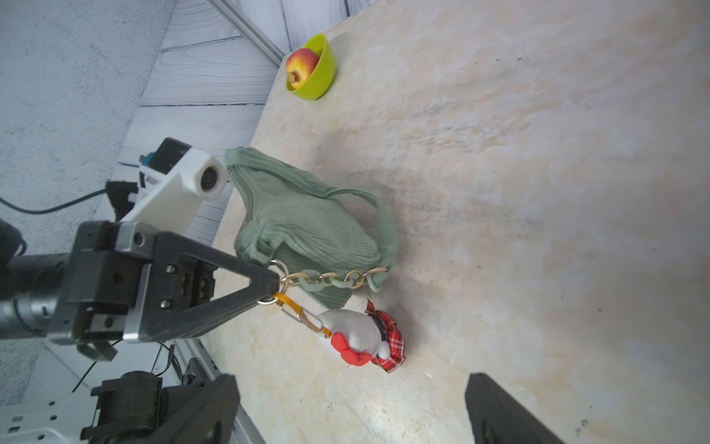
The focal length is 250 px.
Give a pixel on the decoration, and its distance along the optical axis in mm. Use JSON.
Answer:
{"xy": [363, 337], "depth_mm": 196}

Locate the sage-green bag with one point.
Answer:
[307,222]

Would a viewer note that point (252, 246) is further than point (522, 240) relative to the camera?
No

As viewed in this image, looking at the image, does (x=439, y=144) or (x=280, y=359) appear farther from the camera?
(x=280, y=359)

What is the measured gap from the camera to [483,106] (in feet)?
0.853

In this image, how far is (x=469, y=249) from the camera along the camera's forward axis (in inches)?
9.08

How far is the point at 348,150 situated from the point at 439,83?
0.473ft

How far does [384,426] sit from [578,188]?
0.252 m

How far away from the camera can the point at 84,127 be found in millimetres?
464

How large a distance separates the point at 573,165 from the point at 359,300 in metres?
0.228

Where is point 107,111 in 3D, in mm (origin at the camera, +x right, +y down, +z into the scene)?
(-472, -223, 482)

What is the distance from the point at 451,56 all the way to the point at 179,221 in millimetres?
341

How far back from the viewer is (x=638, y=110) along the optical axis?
0.600 ft

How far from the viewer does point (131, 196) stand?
19.2 cm

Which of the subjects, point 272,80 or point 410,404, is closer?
point 410,404

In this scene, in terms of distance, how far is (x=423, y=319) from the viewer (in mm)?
239

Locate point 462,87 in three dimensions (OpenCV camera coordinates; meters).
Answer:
(0.126, -0.155, 0.283)

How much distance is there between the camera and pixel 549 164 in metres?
0.209

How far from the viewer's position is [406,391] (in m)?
0.231
